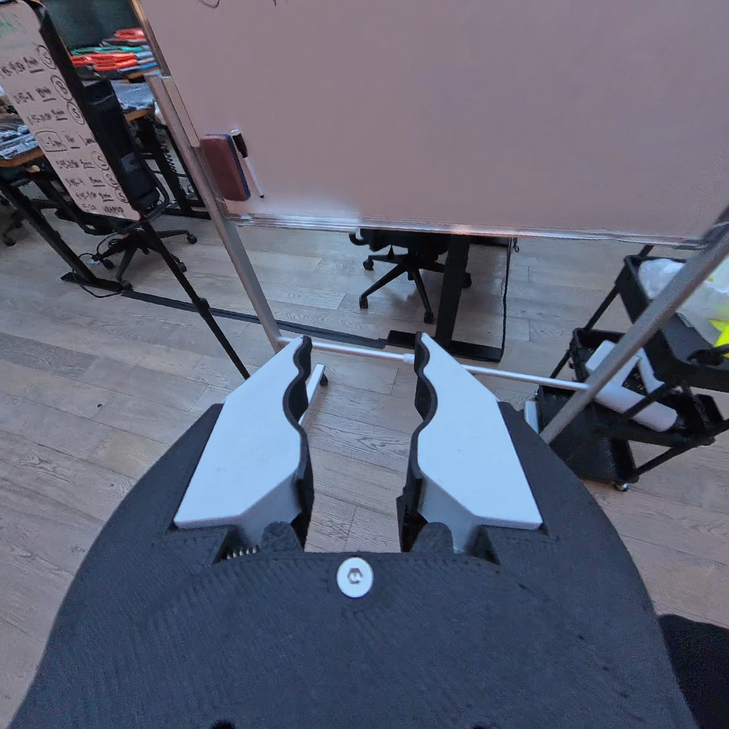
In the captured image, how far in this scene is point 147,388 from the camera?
1.546 m

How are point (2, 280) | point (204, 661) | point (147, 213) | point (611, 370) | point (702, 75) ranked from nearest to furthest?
point (204, 661) < point (702, 75) < point (611, 370) < point (147, 213) < point (2, 280)

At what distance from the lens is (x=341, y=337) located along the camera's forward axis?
1.663 m

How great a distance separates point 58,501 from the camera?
1217 millimetres

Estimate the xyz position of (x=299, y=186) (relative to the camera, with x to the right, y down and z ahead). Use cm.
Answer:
(-12.7, -34.6, 59.4)

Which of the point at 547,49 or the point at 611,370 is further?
the point at 611,370

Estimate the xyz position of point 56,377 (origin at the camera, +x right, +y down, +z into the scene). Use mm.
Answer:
(-1651, 72, 1639)

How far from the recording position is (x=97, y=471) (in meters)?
1.288

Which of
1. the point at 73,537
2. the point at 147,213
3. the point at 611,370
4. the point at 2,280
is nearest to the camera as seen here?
the point at 611,370

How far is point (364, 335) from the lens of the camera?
166.2cm

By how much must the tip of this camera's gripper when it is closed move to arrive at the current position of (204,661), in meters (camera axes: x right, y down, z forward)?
(-0.021, 0.055, -0.111)

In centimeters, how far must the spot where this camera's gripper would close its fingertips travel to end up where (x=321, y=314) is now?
168.4

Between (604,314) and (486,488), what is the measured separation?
6.574ft

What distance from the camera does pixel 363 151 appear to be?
0.518m

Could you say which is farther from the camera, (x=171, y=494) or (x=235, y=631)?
(x=171, y=494)

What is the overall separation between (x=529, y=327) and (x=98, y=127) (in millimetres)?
1722

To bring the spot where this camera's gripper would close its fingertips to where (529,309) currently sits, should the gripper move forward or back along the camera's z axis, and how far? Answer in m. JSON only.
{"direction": "forward", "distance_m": 1.529}

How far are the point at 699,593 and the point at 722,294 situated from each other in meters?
0.886

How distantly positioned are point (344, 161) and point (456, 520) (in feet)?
2.023

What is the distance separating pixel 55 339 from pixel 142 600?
2560 millimetres

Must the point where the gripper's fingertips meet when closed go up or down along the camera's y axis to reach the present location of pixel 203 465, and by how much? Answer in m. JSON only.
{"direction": "down", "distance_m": 0.039}

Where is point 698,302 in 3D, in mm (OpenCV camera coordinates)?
(738, -136, 676)

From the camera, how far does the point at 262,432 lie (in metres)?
0.083

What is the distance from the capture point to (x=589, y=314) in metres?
1.622

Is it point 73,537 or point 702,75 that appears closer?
point 702,75

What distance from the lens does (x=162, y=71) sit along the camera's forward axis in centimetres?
49.7

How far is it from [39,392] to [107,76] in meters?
3.766
